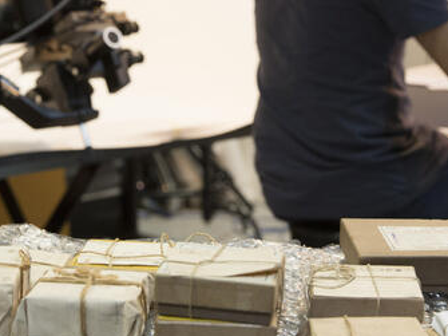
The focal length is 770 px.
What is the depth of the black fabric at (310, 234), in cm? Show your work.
Endpoints: (290, 234), (339, 234)
True span ≈ 9.7 cm
Span in pixels = 339 − 290 = 49 px
Distance from the camera = focal length × true span ÷ span in pixels = 770 × 9.7 ÷ 49 = 152.4 cm
